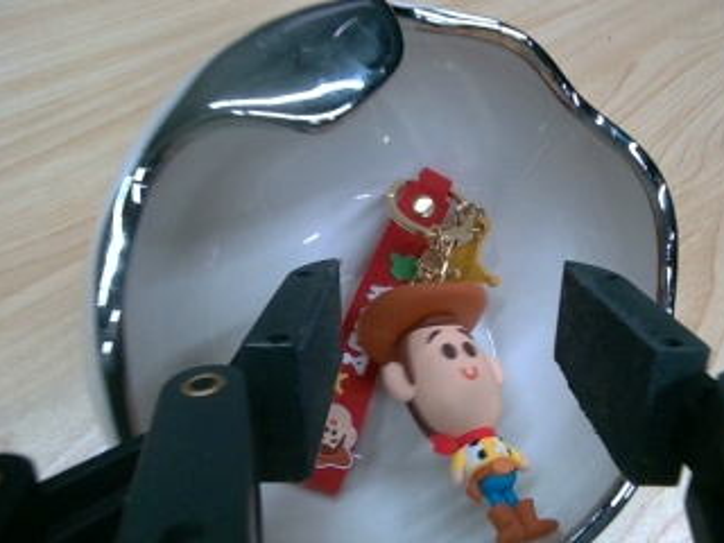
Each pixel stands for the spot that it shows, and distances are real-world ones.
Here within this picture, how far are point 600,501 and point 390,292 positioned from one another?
66mm

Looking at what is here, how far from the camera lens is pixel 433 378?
107 millimetres

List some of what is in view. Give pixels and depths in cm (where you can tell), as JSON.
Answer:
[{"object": "red strap", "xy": [354, 392], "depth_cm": 14.4}, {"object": "white bowl", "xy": [263, 170]}, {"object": "cowboy-figure keychain", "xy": [455, 383], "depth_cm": 10.4}]

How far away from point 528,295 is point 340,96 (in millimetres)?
100

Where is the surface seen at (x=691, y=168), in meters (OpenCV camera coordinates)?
(0.169, -0.053, 0.237)

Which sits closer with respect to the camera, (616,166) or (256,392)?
(256,392)

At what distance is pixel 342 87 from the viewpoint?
0.278ft

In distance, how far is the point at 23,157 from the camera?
0.735ft

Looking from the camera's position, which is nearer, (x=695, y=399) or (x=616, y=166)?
(x=695, y=399)

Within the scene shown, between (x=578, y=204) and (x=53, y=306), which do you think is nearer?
(x=578, y=204)

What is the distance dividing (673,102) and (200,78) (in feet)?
0.901

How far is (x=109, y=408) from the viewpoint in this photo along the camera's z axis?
0.221 feet

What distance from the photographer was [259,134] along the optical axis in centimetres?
8.8

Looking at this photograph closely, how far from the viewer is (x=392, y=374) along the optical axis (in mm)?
117

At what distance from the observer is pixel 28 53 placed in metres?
0.256

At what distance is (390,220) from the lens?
16.1cm

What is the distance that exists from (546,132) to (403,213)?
0.050m

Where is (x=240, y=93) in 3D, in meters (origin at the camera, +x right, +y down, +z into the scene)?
(-0.019, -0.029, 0.081)
